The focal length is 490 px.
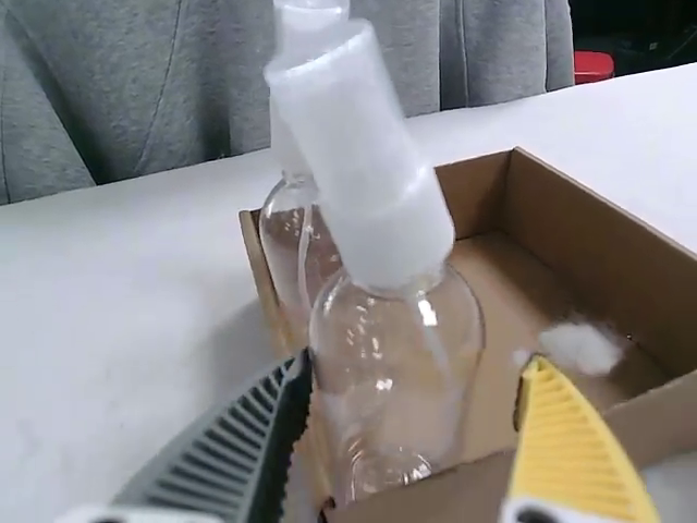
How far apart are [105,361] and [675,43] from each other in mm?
1909

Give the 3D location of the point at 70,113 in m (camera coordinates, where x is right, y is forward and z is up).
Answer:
(-0.215, 0.379, 0.114)

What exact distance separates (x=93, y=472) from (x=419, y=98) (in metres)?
0.37

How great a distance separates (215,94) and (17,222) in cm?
17.2

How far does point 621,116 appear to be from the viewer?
0.41 metres

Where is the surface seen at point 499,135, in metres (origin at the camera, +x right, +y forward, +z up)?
(0.122, 0.402, 0.104)

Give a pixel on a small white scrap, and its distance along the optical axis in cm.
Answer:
(584, 343), 21.8 cm

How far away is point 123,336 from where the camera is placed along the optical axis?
25.0 cm

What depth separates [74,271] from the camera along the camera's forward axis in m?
0.30

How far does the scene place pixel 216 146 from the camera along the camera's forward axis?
41.7 cm

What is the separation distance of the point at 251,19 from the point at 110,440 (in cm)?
29.0

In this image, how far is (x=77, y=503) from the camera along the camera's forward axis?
18.3 centimetres

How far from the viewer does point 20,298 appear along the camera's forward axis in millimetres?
284

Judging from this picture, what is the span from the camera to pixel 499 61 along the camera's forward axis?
0.44 metres

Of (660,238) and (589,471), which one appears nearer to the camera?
(589,471)

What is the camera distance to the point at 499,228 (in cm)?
29.2

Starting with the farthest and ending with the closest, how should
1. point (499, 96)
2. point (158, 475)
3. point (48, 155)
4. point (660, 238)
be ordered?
point (499, 96) → point (48, 155) → point (660, 238) → point (158, 475)

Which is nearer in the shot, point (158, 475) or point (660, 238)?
point (158, 475)
